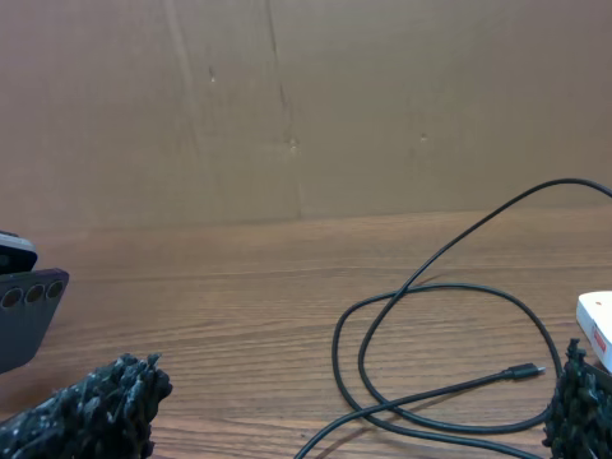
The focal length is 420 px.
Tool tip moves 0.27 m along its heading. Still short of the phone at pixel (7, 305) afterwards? no
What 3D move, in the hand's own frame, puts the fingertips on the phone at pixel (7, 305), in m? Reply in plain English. Move the gripper 0.222 m left, 0.080 m down and 0.141 m forward.
